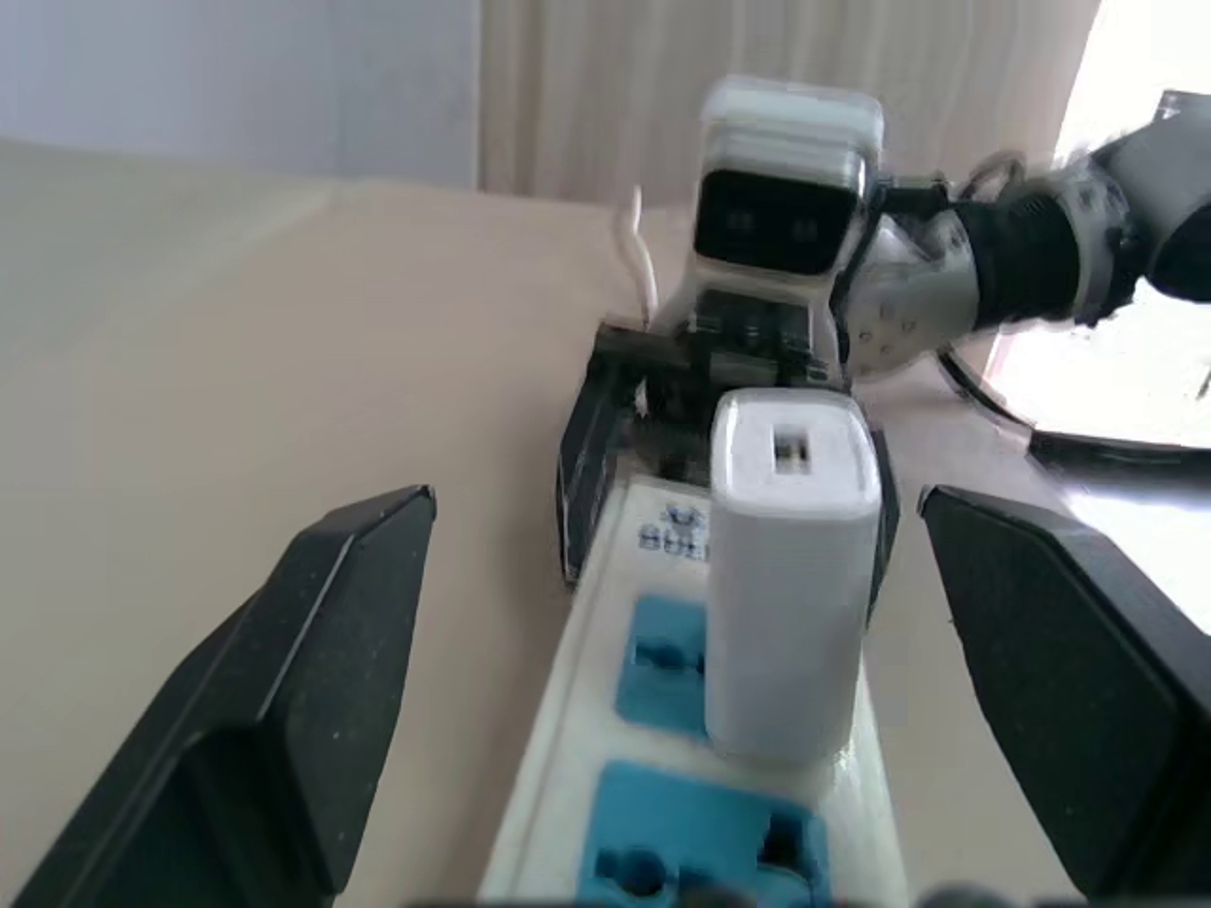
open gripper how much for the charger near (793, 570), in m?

0.022 m

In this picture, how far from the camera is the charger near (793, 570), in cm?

10.0 cm

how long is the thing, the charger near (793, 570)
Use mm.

59 mm

